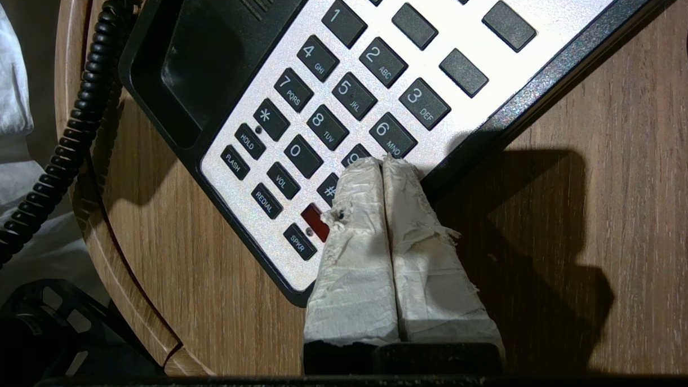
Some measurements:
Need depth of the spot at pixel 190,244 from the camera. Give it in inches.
Approx. 8.4 in.
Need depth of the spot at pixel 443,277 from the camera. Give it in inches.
Approx. 3.1 in.
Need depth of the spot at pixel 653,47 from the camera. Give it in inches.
Approx. 4.9 in.
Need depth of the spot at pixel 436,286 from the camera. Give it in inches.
Approx. 3.0 in.
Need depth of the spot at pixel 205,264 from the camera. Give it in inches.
Approx. 8.3 in.
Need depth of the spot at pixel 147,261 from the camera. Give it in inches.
Approx. 8.9 in.
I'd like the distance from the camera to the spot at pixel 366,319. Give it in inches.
Approx. 2.8 in.
